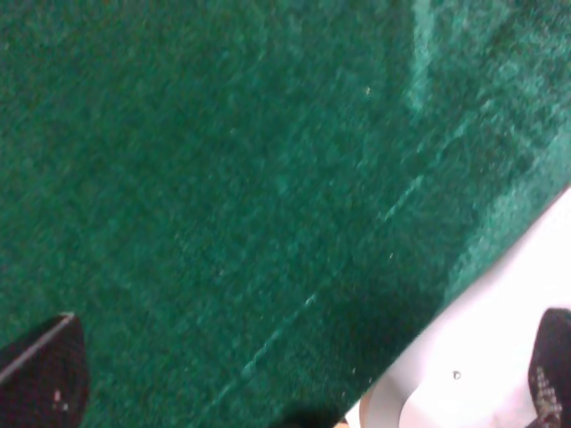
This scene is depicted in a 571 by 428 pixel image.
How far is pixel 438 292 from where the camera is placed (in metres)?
0.34

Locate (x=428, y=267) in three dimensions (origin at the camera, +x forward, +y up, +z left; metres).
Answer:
(0.335, -0.030, -0.083)

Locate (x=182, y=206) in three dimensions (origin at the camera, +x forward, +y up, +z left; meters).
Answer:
(0.334, 0.007, 0.068)

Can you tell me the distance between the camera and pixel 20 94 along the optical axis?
34.1cm

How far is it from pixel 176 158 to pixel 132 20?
0.10m

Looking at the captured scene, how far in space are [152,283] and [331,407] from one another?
0.423ft

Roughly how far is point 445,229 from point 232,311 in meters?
0.14

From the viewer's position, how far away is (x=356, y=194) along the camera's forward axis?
1.114ft

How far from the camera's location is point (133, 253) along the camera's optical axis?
32.9cm

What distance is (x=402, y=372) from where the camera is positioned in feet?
1.18

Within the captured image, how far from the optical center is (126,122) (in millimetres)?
341

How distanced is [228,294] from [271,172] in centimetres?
8.0

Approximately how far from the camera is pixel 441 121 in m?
0.35

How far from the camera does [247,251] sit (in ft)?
1.09

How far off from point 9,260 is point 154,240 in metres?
0.09

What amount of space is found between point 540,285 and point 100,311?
27.8cm

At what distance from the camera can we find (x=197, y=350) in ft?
1.06

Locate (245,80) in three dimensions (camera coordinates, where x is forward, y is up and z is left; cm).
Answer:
(34.8, 8.8, 3.0)
